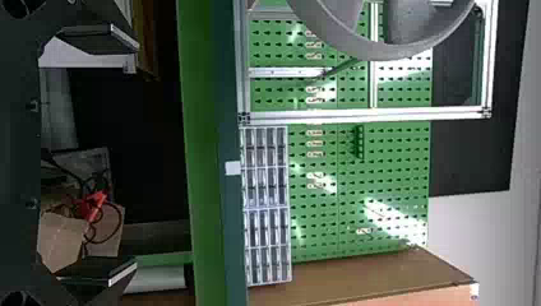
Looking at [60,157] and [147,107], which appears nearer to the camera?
[60,157]

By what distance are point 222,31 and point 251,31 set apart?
929 millimetres

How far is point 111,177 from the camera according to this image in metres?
1.191

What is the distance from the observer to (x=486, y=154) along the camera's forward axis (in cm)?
155.6

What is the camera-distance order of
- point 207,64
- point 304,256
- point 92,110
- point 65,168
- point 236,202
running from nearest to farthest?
point 236,202, point 207,64, point 65,168, point 92,110, point 304,256

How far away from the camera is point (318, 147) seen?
1.298 metres

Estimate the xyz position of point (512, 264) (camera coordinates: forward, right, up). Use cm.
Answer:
(171.7, 151.5, -68.8)

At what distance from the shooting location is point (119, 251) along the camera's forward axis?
118.5cm

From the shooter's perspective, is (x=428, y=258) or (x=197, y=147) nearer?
(x=197, y=147)

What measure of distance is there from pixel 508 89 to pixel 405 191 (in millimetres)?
858

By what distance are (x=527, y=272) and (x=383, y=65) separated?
167.1cm

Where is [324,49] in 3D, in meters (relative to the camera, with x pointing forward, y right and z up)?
(1.259, 0.242, 0.489)

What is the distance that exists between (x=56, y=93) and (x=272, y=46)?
884 millimetres

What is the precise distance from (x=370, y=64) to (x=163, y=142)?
2.937ft

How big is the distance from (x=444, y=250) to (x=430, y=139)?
0.680 meters

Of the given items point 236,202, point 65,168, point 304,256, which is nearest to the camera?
point 236,202

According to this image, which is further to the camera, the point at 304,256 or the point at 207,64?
the point at 304,256

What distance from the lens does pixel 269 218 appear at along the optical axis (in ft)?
3.704

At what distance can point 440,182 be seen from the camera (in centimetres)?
152.3

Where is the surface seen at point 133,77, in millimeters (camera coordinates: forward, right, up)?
(1173, -593, 337)

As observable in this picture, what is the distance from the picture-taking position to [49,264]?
2.076 ft

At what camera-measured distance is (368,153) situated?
1.341 meters

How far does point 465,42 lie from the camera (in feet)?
4.708
